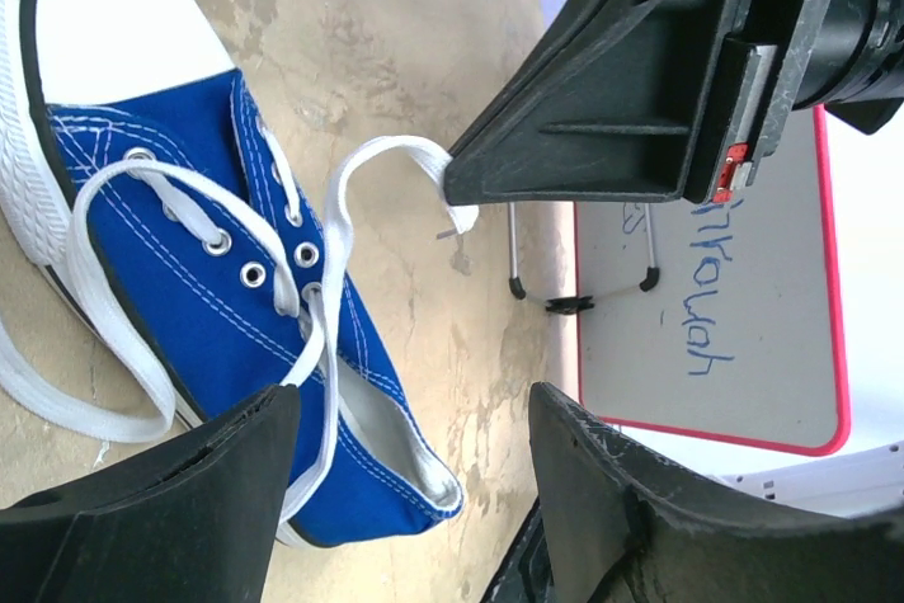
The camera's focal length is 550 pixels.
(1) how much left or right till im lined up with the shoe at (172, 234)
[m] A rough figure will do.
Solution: 0.08 meters left
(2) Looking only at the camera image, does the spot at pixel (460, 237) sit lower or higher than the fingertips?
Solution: higher
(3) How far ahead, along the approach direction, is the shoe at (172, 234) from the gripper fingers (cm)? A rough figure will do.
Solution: 5 centimeters
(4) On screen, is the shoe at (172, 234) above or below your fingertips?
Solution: above
